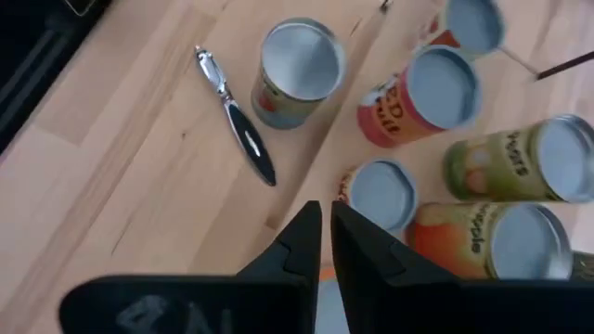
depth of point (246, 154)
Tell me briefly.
Roughly 30.2 centimetres.
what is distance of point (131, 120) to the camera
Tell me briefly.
28.8 centimetres or so.
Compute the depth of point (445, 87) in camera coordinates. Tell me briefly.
Roughly 22.8 centimetres from the viewpoint.
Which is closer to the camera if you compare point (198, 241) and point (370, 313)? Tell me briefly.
That would be point (370, 313).
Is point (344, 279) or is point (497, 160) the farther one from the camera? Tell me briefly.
Point (497, 160).
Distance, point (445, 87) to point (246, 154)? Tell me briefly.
That's roughly 18.4 centimetres.
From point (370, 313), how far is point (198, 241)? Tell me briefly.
Just about 24.8 centimetres.
